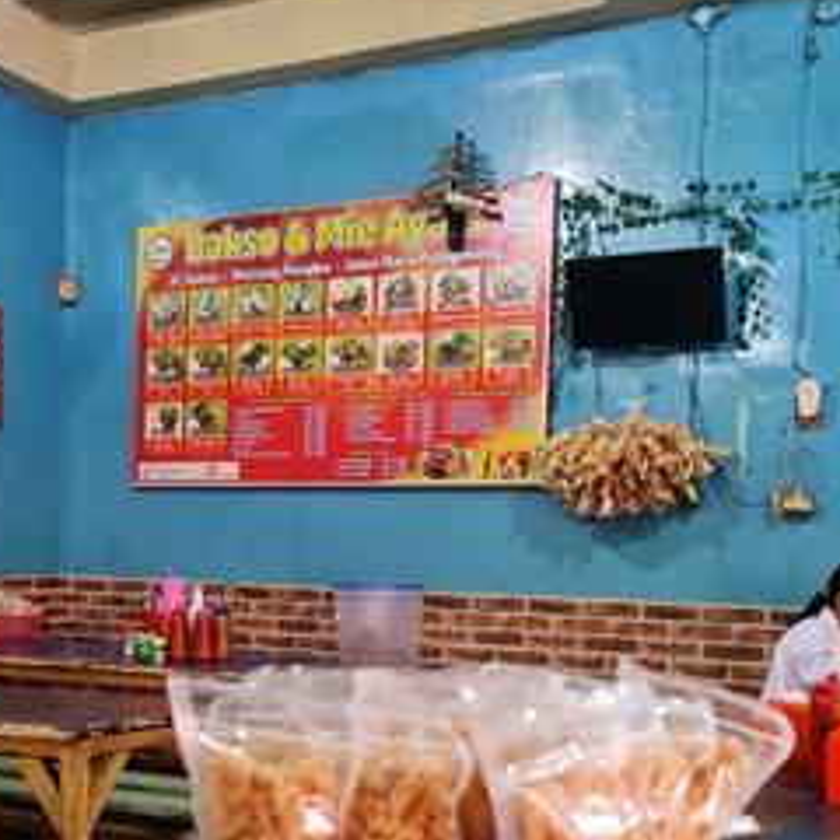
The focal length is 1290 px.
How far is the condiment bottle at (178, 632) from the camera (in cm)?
475.8
